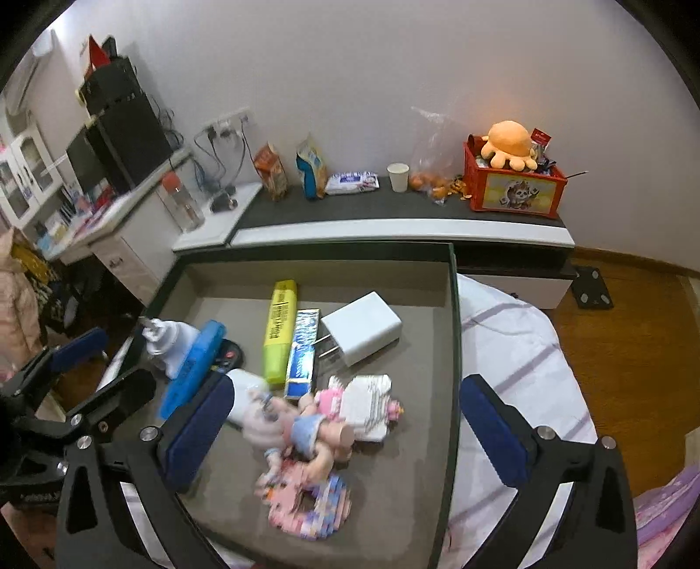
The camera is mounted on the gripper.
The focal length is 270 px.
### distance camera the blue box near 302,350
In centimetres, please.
Maybe 20.4 centimetres.

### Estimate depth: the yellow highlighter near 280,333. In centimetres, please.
About 21.8 centimetres from the camera.

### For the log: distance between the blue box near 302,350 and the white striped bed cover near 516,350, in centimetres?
Somewhere around 17.2 centimetres.

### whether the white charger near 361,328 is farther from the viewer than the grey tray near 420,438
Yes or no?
yes

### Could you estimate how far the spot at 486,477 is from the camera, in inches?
About 5.3 inches.

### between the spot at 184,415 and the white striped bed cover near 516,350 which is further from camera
It would be the white striped bed cover near 516,350.

